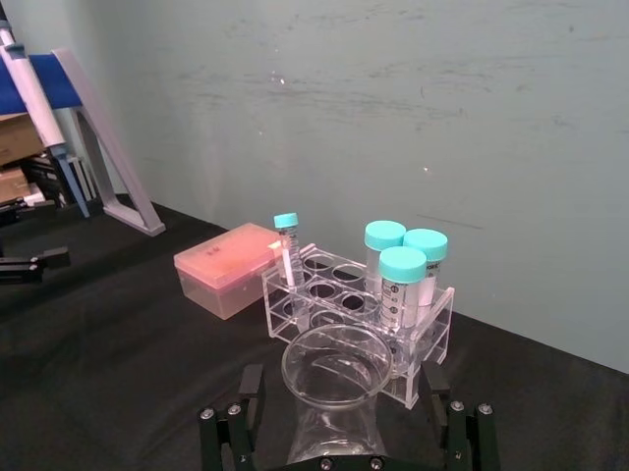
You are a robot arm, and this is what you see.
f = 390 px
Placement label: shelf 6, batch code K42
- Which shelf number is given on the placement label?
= Shelf 6
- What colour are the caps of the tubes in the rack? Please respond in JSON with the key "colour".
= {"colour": "turquoise"}
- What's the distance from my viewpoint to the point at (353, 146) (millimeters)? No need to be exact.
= 741
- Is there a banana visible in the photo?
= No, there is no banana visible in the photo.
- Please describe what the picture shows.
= The picture shows a clear glass vessel between the gripper's jaws, with a transparent rack of capped tubes and a lidded plastic box behind it, and a pipette on a stand to the left.
